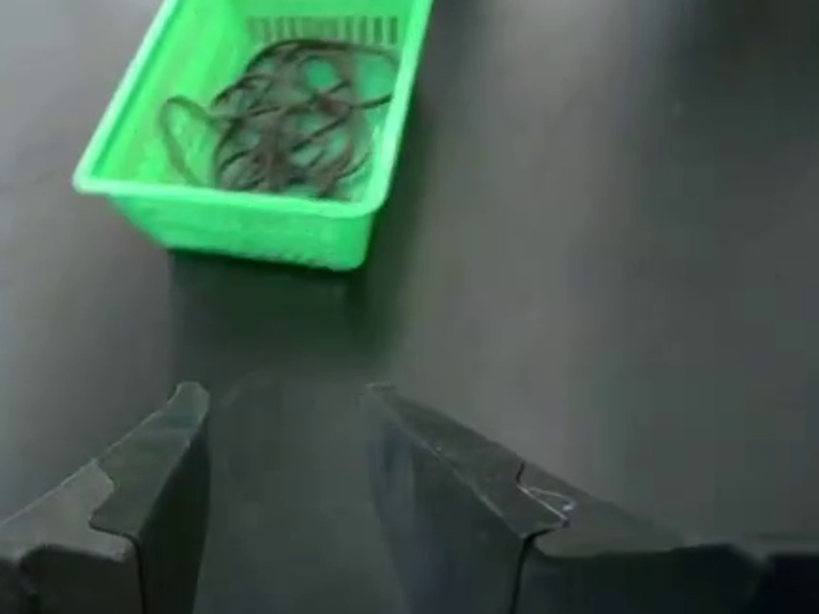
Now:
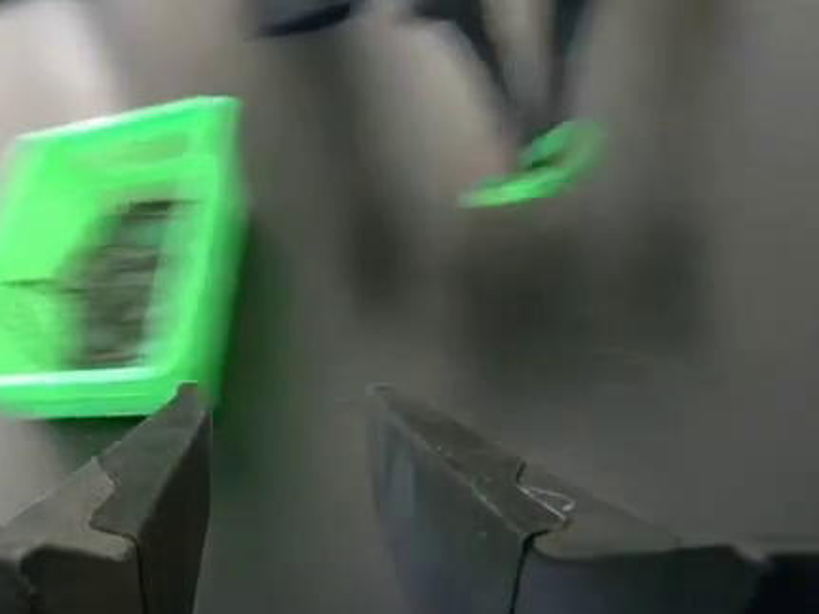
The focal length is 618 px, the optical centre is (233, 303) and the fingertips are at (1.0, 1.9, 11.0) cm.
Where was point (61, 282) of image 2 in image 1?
[214, 110]
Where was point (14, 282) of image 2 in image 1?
[174, 99]
